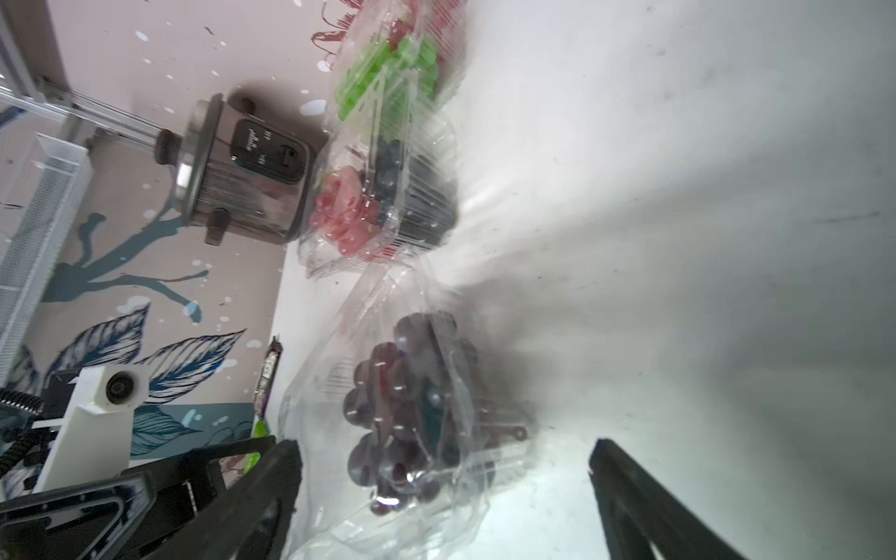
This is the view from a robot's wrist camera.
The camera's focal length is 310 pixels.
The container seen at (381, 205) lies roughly 17.2 centimeters from the fingertips.
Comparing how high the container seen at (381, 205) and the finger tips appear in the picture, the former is higher.
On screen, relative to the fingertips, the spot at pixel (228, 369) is higher.
